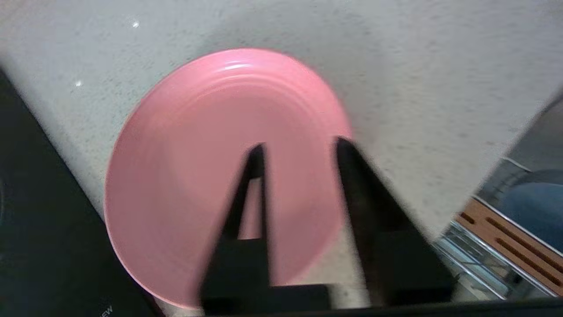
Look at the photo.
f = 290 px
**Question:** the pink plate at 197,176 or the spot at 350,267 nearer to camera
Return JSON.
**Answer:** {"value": "spot at 350,267"}

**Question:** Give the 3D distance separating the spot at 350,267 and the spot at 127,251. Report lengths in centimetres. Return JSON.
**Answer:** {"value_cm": 15.3}

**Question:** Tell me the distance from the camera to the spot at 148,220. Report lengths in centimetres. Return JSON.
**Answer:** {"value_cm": 22.2}

